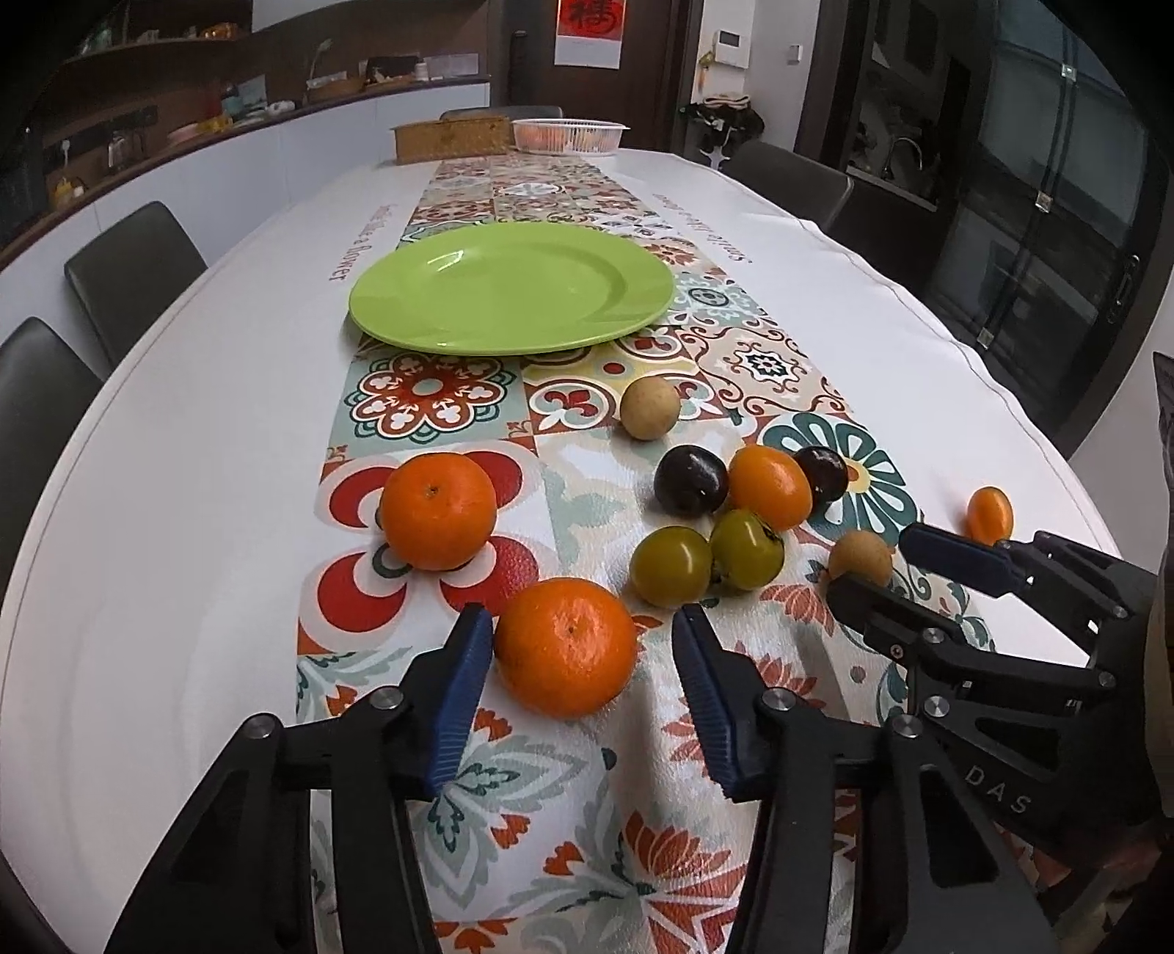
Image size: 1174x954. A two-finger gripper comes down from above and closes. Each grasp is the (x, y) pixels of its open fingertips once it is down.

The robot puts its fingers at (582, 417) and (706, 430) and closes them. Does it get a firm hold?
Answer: Yes

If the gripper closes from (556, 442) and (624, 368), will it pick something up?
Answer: No

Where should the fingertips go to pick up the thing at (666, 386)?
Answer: [[595, 412], [696, 435]]

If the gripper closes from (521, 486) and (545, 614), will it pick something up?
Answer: No

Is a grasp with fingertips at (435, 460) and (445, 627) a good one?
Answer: Yes

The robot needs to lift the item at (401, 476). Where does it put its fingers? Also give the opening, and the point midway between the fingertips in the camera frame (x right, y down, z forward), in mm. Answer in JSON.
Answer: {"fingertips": [[365, 558], [525, 506]], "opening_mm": 63, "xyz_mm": [-49, 12, 157]}

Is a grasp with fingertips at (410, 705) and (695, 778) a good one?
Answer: No

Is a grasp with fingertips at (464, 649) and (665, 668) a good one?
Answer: Yes

